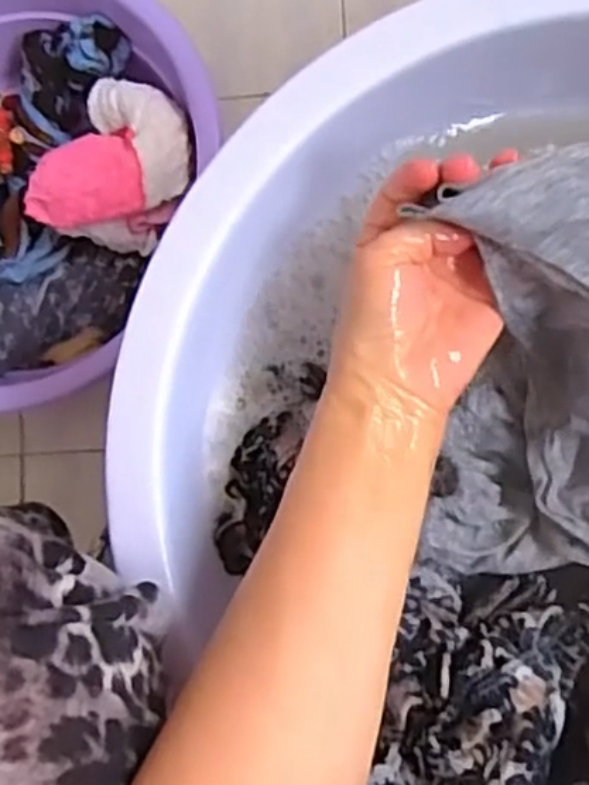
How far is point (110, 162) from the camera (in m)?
0.615
